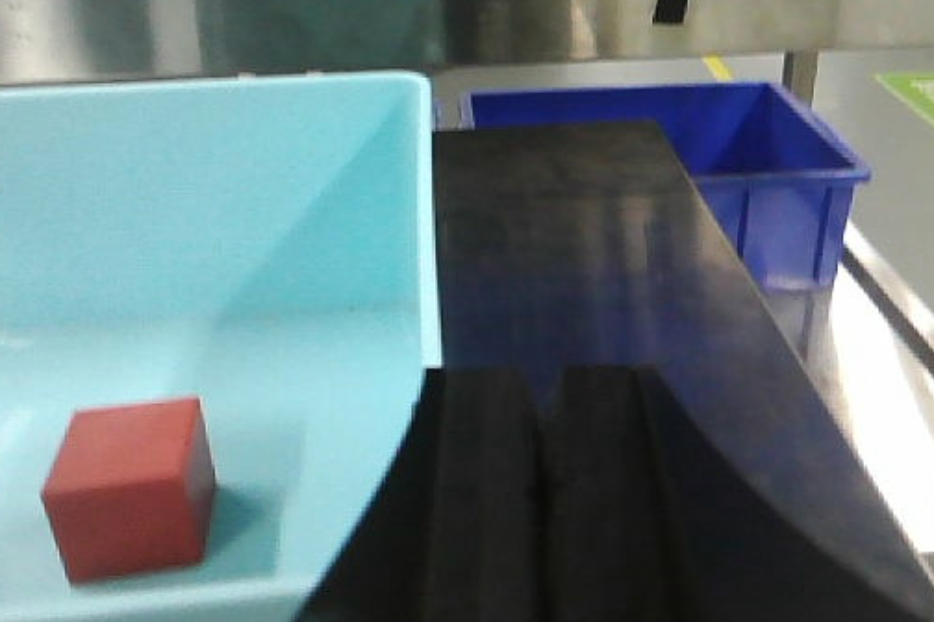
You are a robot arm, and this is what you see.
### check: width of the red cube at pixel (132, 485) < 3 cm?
No.

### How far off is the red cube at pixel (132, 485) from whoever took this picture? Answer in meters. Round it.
0.25 m.

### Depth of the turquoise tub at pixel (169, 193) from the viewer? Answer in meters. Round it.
0.35 m.

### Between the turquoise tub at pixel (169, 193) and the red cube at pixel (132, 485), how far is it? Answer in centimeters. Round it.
13 cm.

